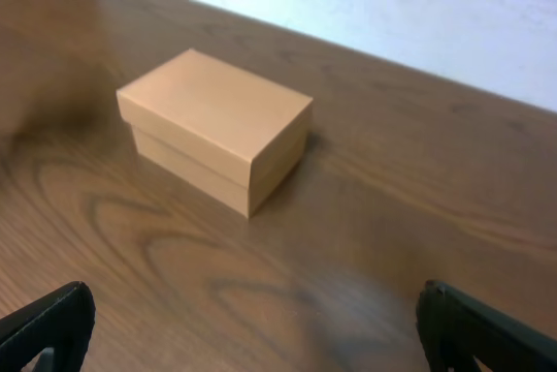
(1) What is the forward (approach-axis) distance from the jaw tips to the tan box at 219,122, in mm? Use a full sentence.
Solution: The remaining forward travel before the fingers are even with the tan box at 219,122 is 287mm.
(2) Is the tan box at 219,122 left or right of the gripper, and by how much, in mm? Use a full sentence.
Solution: The horizontal offset in the image from the tool tip to the tan box at 219,122 is 37mm left.
